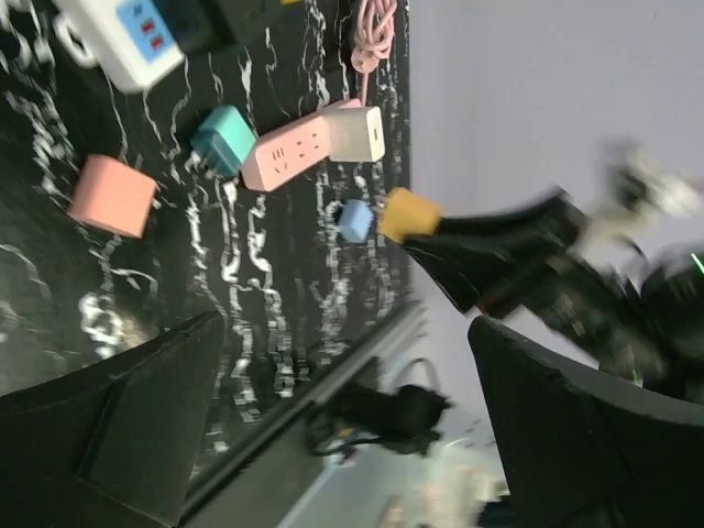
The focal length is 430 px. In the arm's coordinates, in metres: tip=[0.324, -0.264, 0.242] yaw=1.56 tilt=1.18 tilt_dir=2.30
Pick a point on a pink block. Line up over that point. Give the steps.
Pink block: pixel (113, 195)
Where the gripper would land: (17, 259)
Offset right in the picture ≈ 0.049 m
Offset up in the picture ≈ 0.039 m
Picture right, in the arm's axes = (cos(yaw), sin(yaw)) = (cos(1.56), sin(1.56)) = (0.011, 1.000)
Picture up, in the arm's axes = (-sin(yaw), cos(yaw)) = (-1.000, 0.011)
Move = offset right × picture right + offset up × picture up = 0.049 × (0.011, 1.000) + 0.039 × (-1.000, 0.011) = (-0.038, 0.049) m
Goal = tip + move = (0.324, -0.264) + (-0.038, 0.049) = (0.286, -0.215) m
Distance to move = √((-0.038)² + 0.049²) = 0.062 m
Lined up before moving (within 0.02 m)? 0.062 ≥ 0.02, so no
